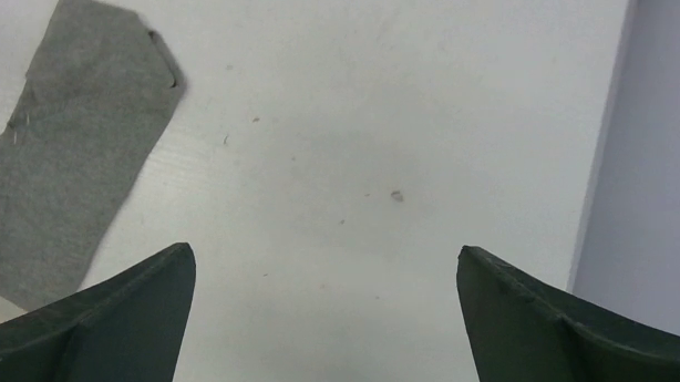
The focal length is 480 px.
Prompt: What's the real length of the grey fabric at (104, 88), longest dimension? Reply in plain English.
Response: Looks like 8.9 in.

